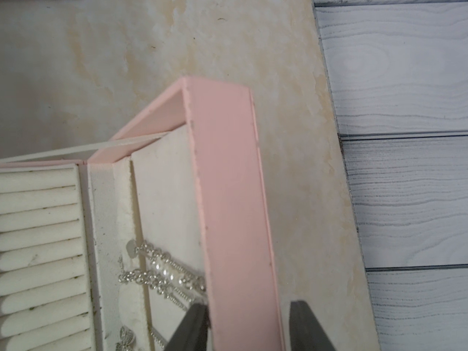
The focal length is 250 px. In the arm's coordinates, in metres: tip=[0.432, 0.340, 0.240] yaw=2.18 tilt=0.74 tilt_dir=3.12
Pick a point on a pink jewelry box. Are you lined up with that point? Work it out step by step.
Pink jewelry box: pixel (196, 125)
Spot straight below the gripper: (249, 306)
Offset right in the picture ≈ -0.026 m
Offset up in the picture ≈ 0.061 m
Picture right, in the arm's axes = (cos(yaw), sin(yaw)) = (cos(2.18), sin(2.18)) = (-0.572, 0.820)
Picture up, in the arm's axes = (-sin(yaw), cos(yaw)) = (-0.820, -0.572)
Move = offset right × picture right + offset up × picture up = -0.026 × (-0.572, 0.820) + 0.061 × (-0.820, -0.572) = (-0.035, -0.056) m
New position = tip + move = (0.432, 0.340) + (-0.035, -0.056) = (0.397, 0.284) m
Length of the move = √((-0.035)² + (-0.056)²) = 0.066 m
Lined up (within 0.02 m)? 0.066 ≥ 0.02, so no
